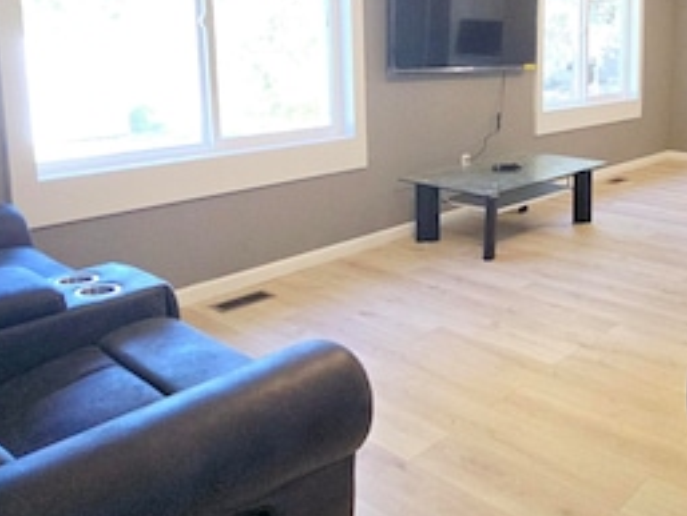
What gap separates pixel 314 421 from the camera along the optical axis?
1408 mm

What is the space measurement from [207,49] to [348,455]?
2.53 metres

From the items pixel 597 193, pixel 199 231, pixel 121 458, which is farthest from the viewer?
pixel 597 193

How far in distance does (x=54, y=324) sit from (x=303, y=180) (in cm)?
205

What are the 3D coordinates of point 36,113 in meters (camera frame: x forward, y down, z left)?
(3.17, -0.64, 1.21)

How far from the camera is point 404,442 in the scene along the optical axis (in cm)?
236

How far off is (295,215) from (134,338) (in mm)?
1959

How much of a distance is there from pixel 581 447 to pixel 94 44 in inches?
104

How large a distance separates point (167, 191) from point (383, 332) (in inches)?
48.9

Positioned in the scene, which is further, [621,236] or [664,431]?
[621,236]

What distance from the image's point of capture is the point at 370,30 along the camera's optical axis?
3.94 m

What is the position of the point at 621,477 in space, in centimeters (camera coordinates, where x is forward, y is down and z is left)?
(202, 65, -84)

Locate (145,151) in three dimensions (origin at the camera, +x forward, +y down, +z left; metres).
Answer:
(3.50, -0.54, 0.87)

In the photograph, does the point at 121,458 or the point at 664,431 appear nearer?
the point at 121,458

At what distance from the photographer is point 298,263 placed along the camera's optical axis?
13.2 ft

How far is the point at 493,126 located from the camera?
476 centimetres

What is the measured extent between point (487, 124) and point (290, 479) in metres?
3.73

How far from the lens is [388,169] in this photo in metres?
4.30

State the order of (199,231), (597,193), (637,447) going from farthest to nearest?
(597,193) > (199,231) > (637,447)

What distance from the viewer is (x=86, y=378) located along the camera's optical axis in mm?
1934

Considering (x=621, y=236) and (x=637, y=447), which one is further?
(x=621, y=236)

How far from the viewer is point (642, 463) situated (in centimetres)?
206

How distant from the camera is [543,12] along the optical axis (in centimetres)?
495
